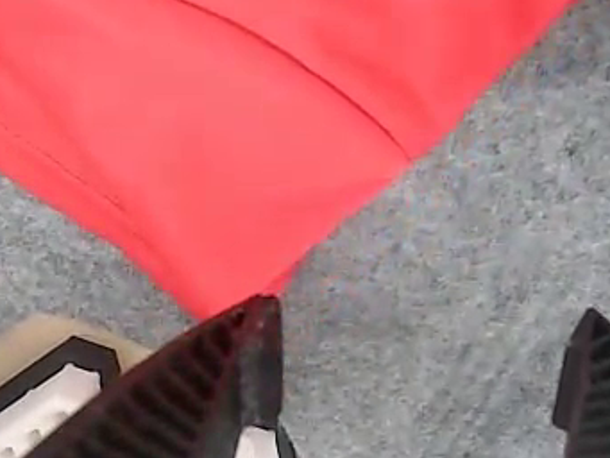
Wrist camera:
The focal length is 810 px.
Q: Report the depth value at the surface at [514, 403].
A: 24.4 centimetres
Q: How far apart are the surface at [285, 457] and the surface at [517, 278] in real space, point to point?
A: 8.7 centimetres
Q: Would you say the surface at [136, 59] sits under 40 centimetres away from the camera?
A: yes
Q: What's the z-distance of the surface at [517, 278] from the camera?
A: 22.4 centimetres
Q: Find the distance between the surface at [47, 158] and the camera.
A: 20.8 centimetres
